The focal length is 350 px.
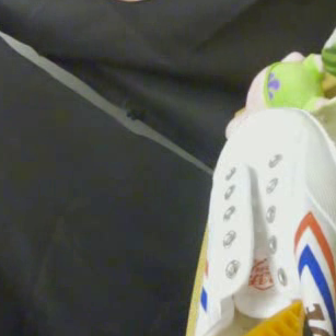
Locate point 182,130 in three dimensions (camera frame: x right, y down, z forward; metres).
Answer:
(0.038, -0.118, 0.999)

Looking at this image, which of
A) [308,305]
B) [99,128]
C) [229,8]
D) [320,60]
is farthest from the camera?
[99,128]

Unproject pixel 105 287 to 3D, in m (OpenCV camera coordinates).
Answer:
(-0.180, 0.321, 0.817)

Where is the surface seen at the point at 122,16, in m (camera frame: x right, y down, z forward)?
(-0.142, -0.384, 0.754)

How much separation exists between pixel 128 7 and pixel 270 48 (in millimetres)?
348

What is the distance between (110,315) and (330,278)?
0.796m

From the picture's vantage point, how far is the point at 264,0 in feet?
1.978

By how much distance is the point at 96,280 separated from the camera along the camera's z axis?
81.4 cm

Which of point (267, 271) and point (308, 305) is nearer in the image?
point (308, 305)

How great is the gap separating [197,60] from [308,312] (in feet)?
2.454

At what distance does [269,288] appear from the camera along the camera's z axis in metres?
0.143

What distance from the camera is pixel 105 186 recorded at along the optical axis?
91.4 centimetres

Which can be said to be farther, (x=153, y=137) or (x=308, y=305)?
(x=153, y=137)

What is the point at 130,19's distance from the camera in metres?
0.750

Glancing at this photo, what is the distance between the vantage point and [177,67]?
812 mm

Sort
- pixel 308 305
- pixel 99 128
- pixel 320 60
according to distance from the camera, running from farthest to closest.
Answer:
pixel 99 128, pixel 320 60, pixel 308 305

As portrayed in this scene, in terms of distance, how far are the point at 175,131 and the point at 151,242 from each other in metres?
0.355

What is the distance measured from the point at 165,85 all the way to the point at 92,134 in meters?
0.249

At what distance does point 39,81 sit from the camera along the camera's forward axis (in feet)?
2.987

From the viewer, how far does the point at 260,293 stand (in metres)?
0.144

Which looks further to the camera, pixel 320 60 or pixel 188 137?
pixel 188 137

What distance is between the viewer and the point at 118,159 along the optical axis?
959 millimetres

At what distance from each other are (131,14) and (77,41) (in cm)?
19.5
